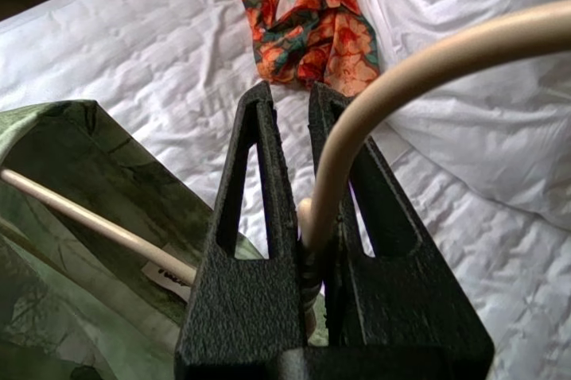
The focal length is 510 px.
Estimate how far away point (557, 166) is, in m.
0.881
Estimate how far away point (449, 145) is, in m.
0.938
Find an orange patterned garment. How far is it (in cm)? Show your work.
Location: (314, 43)
Opposite edges: (251, 31), (358, 6)
Size in the image = sqrt((358 - 251)^2 + (31 - 6)^2) = 110 px
True size: about 22.2 cm
Depth = focal length * true size / size in the image = 510 * 22.2 / 110 = 102.9 cm
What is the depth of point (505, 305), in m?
0.848
